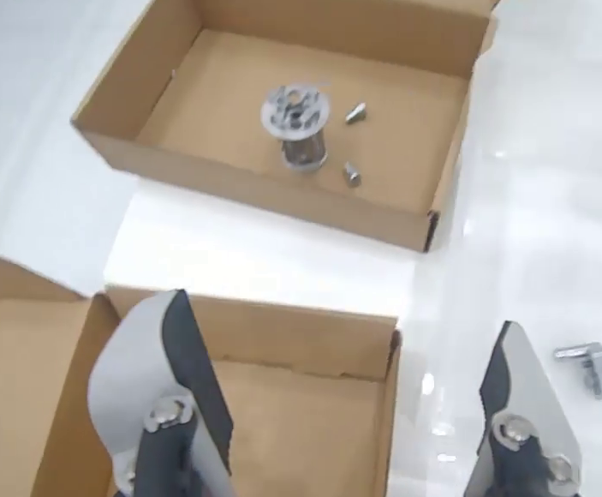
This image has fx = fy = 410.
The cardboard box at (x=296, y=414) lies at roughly 30 cm from the camera.
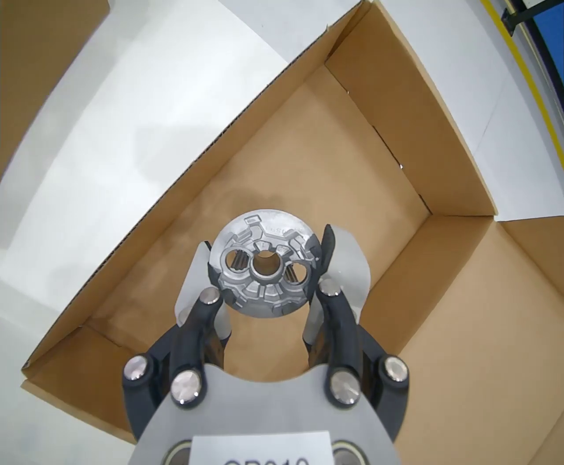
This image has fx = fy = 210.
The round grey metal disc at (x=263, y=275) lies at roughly 11 cm from the camera.
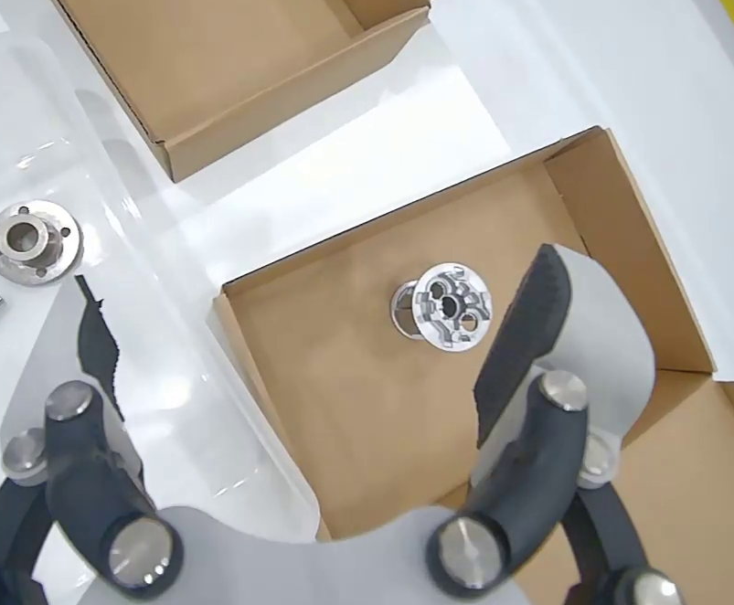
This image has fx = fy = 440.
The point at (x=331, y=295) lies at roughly 33 cm from the camera.
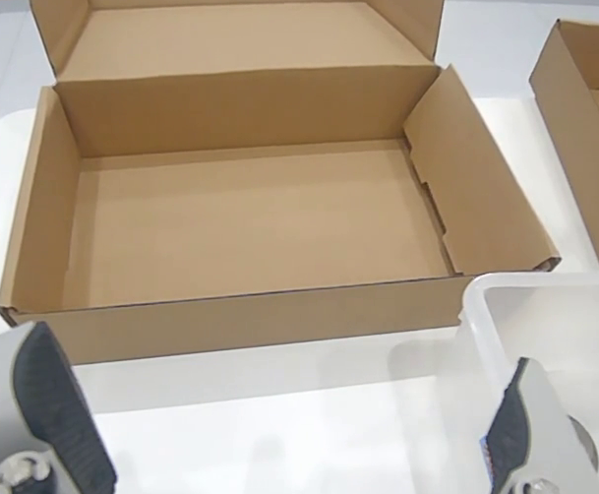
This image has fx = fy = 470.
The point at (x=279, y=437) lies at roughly 27 cm from the camera.
